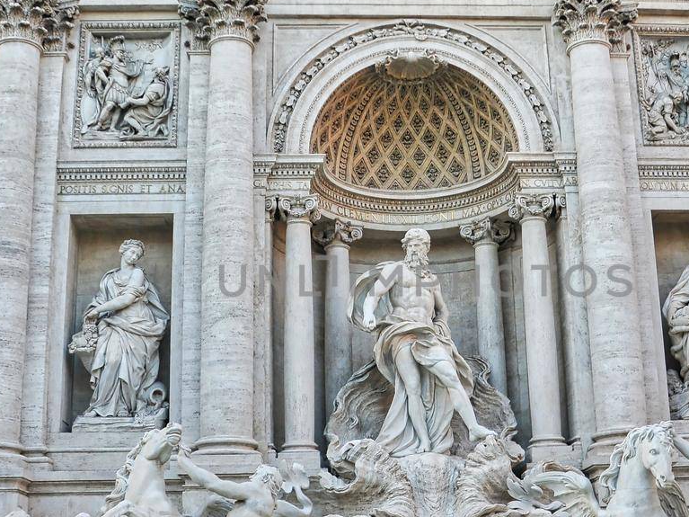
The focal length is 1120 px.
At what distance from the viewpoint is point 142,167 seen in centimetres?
1989

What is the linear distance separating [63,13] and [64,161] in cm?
269

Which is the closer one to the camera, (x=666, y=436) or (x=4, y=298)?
(x=666, y=436)

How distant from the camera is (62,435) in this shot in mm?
18620

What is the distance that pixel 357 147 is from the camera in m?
21.5

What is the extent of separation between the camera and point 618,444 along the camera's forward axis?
54.7 feet

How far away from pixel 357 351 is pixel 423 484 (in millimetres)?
3910

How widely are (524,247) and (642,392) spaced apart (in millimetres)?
3330

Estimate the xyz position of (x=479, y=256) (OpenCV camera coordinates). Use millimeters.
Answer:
(2525, -32, 20752)

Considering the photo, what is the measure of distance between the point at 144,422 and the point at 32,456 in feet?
5.93

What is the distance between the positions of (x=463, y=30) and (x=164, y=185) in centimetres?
612

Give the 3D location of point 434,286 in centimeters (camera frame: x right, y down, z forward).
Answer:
(151, 47, 1864)

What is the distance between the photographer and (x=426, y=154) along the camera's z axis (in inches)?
856

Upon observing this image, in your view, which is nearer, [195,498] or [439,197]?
[195,498]

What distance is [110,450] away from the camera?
18418 millimetres

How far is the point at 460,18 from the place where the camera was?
20584mm

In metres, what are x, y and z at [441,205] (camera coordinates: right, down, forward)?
(1.87, -1.01, 21.35)

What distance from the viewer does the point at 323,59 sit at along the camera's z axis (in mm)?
20370

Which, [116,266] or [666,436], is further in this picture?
[116,266]

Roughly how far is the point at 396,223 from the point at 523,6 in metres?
4.69

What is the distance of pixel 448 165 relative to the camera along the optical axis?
21552 mm
